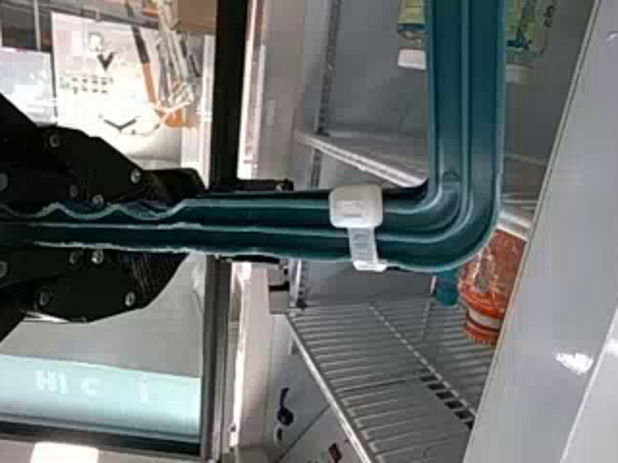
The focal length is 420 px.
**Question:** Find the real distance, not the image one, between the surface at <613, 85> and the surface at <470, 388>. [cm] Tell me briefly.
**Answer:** approx 48.4 centimeters

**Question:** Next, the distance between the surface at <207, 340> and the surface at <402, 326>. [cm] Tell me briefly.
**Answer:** Best guess: 30.5 centimeters.

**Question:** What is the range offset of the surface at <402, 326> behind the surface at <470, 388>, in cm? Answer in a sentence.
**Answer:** The surface at <402, 326> is farther by 13.6 centimeters.

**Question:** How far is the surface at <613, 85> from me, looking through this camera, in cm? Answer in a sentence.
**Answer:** It's roughly 13.6 centimeters from the lens.

